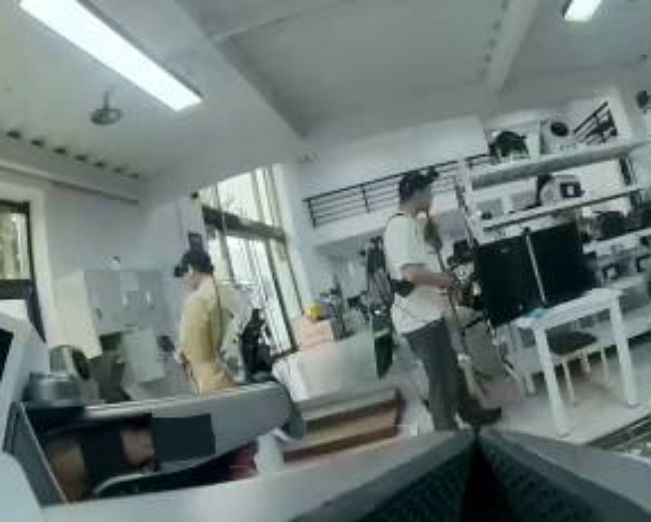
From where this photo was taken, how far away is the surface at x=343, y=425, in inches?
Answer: 109.2 in or so.
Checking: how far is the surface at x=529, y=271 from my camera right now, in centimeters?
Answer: I'd say 168.0 cm.
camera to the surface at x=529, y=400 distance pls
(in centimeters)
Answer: Roughly 207.6 cm.
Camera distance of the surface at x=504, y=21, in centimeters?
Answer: Its depth is about 198.0 cm.
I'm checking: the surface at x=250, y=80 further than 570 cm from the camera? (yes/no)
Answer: no
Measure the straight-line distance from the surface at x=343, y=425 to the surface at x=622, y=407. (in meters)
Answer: Around 2.144 m.
